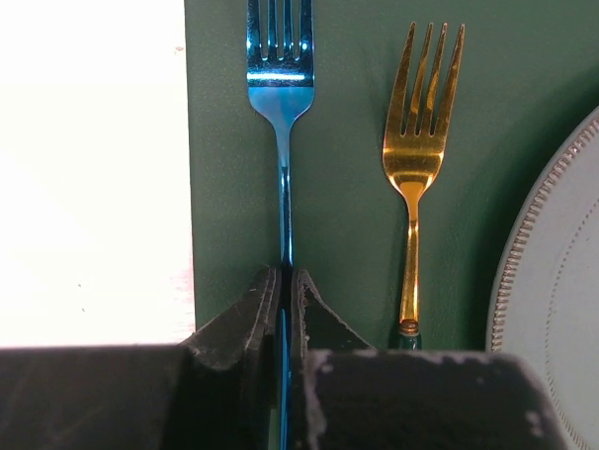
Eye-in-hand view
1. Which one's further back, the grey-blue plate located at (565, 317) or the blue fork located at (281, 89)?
the grey-blue plate
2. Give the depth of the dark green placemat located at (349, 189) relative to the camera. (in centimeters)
about 14.4 centimeters
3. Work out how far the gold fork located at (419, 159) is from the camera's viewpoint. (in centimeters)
about 13.7 centimeters
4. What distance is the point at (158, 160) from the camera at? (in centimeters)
about 13.8 centimeters
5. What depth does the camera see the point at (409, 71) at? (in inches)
about 5.4 inches
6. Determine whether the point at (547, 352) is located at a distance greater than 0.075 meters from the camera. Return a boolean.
true
